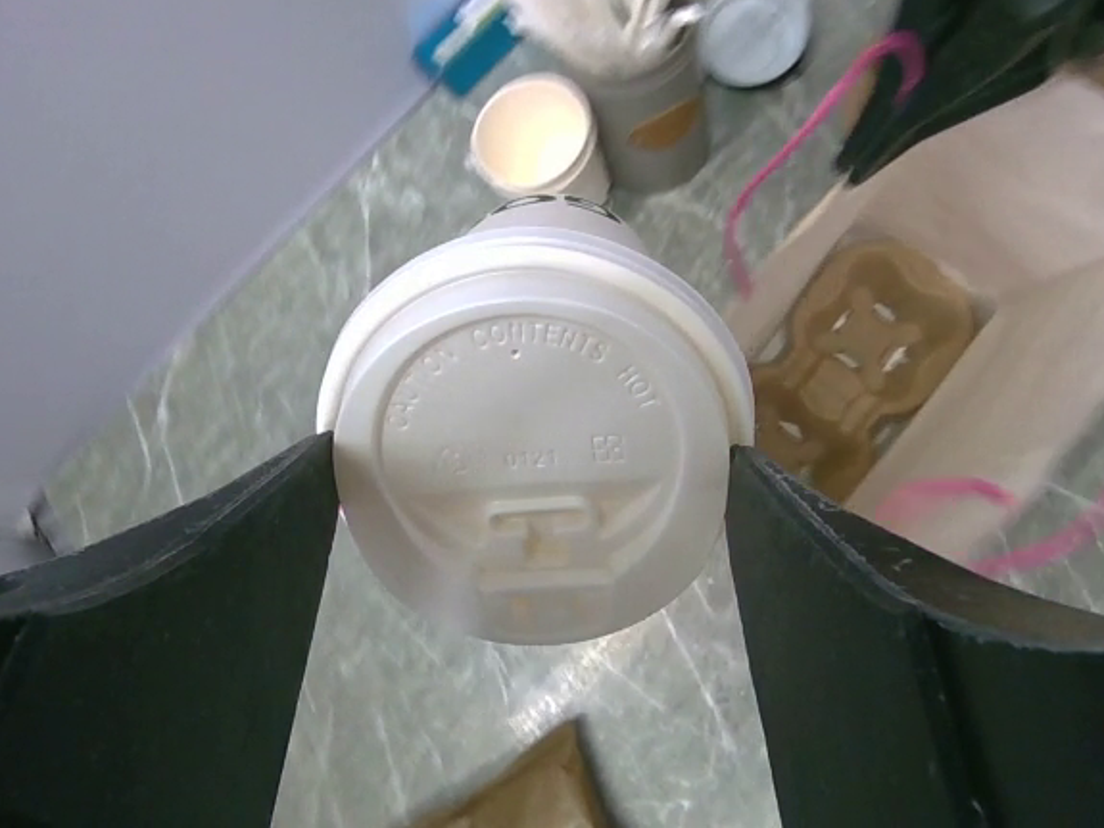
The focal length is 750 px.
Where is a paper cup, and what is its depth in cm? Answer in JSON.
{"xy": [536, 135], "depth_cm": 54.1}
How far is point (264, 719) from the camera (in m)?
0.109
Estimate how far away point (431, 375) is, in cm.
13.8
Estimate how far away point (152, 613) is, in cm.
7.9
